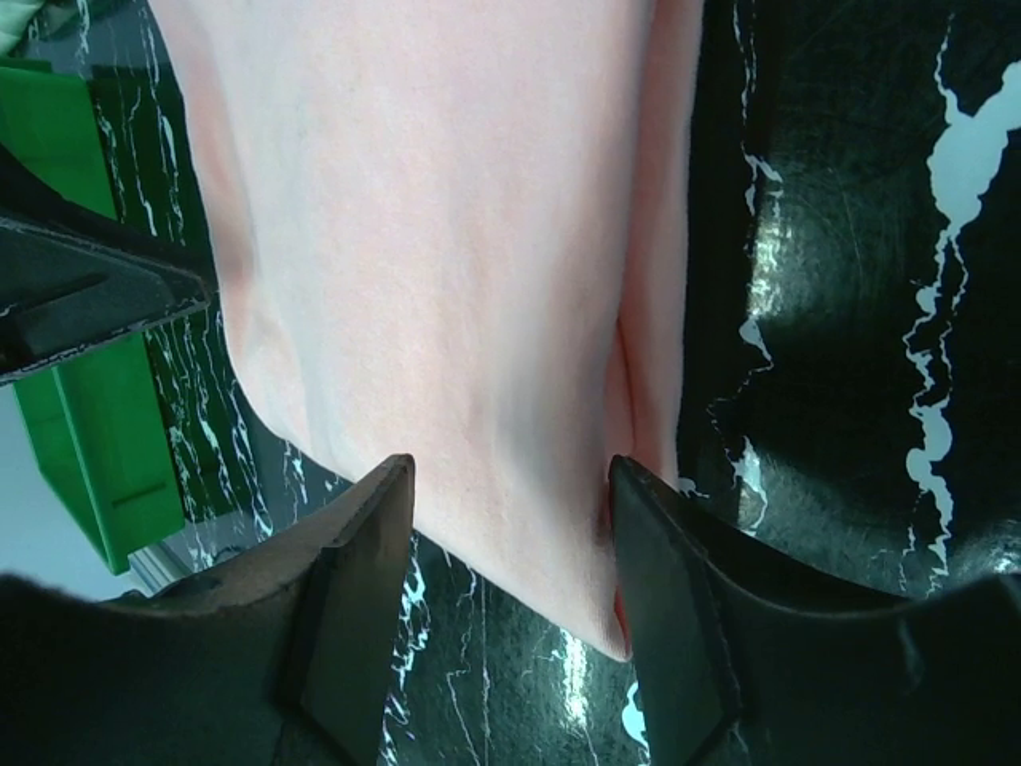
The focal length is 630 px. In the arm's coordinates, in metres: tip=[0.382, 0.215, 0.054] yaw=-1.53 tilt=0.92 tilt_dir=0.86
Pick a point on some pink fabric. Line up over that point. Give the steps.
Pink fabric: pixel (444, 182)
Going straight down, the gripper lands at: (547, 454)
Offset right in the image ≈ -0.042 m
Offset up in the image ≈ 0.067 m
Image right, in the arm's axes = (cos(yaw), sin(yaw)) = (cos(-1.53), sin(-1.53)) = (0.041, -0.999)
Image up, in the arm's axes = (-sin(yaw), cos(yaw)) = (0.999, 0.041)
Move = offset right × image right + offset up × image up = -0.042 × (0.041, -0.999) + 0.067 × (0.999, 0.041) = (0.065, 0.045) m
Goal = tip + move = (0.382, 0.215) + (0.065, 0.045) = (0.447, 0.260) m
Distance to move = √(0.065² + 0.045²) = 0.079 m
Lined up before the move (within 0.02 m)? 0.079 ≥ 0.02, so no
